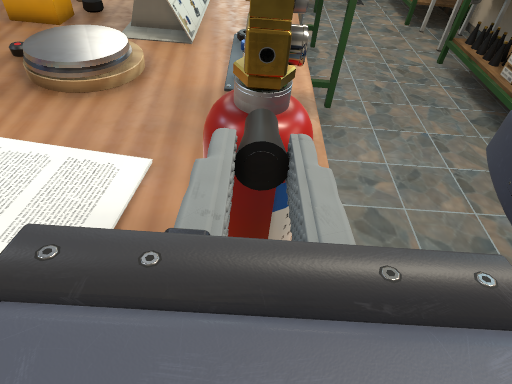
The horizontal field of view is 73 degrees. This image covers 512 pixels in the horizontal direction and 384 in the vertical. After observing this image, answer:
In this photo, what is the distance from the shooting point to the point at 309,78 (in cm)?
80.2

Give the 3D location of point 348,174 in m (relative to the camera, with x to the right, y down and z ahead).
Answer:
(0.488, -0.092, 1.820)

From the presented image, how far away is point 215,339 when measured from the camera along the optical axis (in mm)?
57

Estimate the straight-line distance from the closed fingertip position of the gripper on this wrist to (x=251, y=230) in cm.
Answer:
14.2

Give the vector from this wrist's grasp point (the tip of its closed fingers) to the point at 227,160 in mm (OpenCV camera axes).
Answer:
(-14, 8, -30)

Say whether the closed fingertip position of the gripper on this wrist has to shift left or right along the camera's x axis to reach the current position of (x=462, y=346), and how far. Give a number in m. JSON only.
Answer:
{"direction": "right", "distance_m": 0.033}

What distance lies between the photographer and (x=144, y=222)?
0.456 meters

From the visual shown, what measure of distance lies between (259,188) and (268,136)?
0.024m

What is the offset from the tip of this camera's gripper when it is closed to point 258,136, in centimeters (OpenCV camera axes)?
(-0.2, -0.4, -1.4)

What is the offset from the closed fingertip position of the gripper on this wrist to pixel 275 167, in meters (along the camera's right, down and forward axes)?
(0.006, 0.009, -0.013)

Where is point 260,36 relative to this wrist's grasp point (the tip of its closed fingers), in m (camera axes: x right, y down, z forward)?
(0.000, -0.073, 0.043)

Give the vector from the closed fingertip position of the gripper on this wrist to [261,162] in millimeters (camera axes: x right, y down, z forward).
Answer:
(0, 7, -14)

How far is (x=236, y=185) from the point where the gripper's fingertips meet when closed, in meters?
0.102

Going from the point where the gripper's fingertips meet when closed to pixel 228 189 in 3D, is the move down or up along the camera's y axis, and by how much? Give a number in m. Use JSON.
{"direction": "down", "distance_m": 0.019}

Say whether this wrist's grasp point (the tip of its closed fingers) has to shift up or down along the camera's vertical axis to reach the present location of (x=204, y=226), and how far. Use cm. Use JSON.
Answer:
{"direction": "down", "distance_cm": 3.0}

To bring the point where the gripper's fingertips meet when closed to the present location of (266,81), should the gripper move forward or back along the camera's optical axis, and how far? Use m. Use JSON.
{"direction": "forward", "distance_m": 0.066}

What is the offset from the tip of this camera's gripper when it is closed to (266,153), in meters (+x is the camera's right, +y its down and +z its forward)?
(0.002, 0.003, -0.017)

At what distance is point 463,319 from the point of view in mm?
65

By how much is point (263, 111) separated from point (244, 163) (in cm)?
4.3
